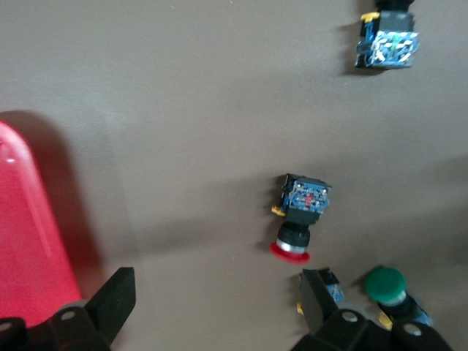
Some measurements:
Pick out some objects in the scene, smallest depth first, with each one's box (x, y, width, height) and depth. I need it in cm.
red plastic tray: [0, 121, 82, 205], 27.2 cm
green push button switch: [366, 267, 41, 37], 28.1 cm

